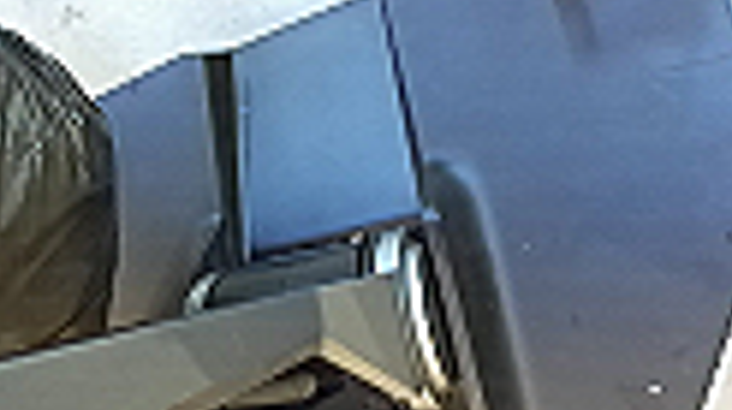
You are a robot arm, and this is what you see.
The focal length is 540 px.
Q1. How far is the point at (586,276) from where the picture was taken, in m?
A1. 0.370 metres

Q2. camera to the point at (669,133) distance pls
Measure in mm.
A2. 370 millimetres

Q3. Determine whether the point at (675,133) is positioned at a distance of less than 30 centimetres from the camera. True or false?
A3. false

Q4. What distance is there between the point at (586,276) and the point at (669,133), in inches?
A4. 4.3 inches

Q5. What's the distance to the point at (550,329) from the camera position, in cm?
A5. 37.0 centimetres

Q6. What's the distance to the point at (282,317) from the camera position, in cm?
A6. 22.9 centimetres

